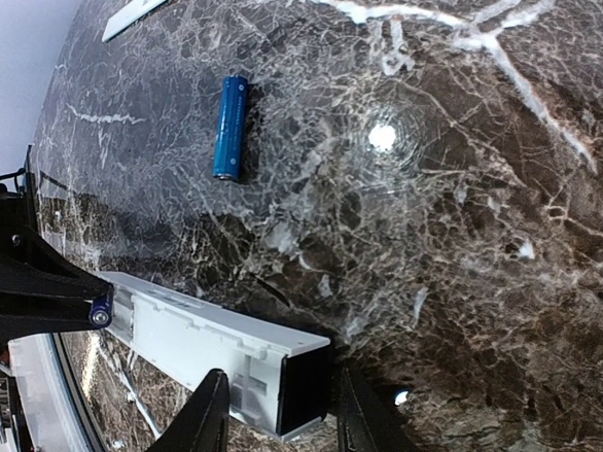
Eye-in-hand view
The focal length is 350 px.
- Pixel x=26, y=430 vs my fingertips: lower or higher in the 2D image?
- In the 2D image, pixel x=26, y=430 appears lower than the fingertips.
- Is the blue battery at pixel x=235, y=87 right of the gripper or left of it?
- Left for the blue battery at pixel x=235, y=87.
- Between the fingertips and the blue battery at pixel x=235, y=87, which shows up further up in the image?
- The blue battery at pixel x=235, y=87 is further up in the image.
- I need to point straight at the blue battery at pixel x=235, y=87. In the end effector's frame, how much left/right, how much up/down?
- Go 20 mm to the left and 72 mm up.
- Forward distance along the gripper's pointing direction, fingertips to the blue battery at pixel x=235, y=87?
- Estimated 81 mm.
